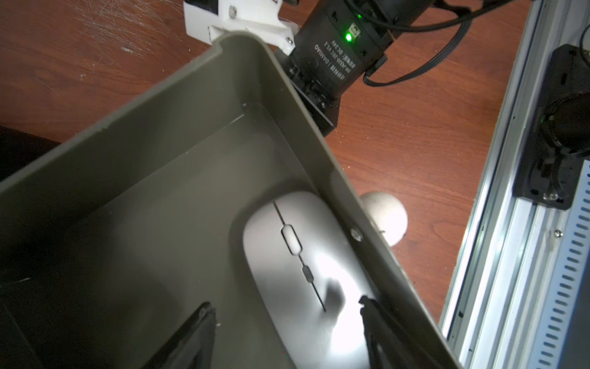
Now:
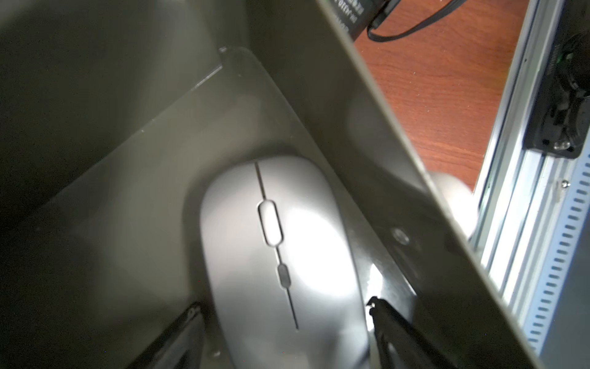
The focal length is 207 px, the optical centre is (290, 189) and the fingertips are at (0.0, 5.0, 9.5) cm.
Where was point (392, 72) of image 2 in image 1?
[388, 121]
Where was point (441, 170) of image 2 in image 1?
[432, 209]
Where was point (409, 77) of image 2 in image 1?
[403, 126]
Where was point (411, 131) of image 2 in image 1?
[404, 171]
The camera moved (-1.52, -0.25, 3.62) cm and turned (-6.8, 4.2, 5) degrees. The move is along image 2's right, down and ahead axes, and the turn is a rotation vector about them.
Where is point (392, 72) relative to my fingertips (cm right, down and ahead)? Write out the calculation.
Match in image 1: (388, 121)
Lens distortion: small
With the camera's turn undone = (388, 121) rotated by (6.8, -4.2, -5) degrees = (367, 87)
Disparity in x = 367 - 392 = -25 px
Pixels from centre = 367 - 290 = 77 px
Depth = (focal length * move right - pixels from centre * move ahead) / disparity = (207 * (-1.52) - 77 * 3.62) / (-25) = (-314.64 - 278.74) / (-25) = -593.38 / (-25) = 23.7 cm
Right of the camera ~ 11.8 cm
Down from the camera ~ -12.6 cm
From the fingertips = (right, down, depth) - fingertips = (11.8, -12.6, 23.7) - (0.0, 5.0, 9.5) = (11.8, -17.6, 14.2) cm
Is that point where the fingertips would close? no
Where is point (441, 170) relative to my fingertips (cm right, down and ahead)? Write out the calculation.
Match in image 1: (432, 209)
Lens distortion: small
With the camera's turn undone = (432, 209) rotated by (6.8, -4.2, -5) degrees = (411, 173)
Disparity in x = 411 - 441 = -30 px
Pixels from centre = 411 - 290 = 121 px
Depth = (focal length * move right - pixels from centre * move ahead) / disparity = (207 * (-1.52) - 121 * 3.62) / (-30) = (-314.64 - 438.02) / (-30) = -752.66 / (-30) = 25.1 cm
Right of the camera = (x - centre x) * depth / focal length = (441 - 290) * 25.1 / 207 = 18.3 cm
Down from the camera = (y - centre y) * depth / focal length = (170 - 189) * 25.1 / 207 = -2.3 cm
From the fingertips = (right, down, depth) - fingertips = (18.3, -2.3, 25.1) - (0.0, 5.0, 9.5) = (18.3, -7.3, 15.6) cm
Is that point where the fingertips would close? no
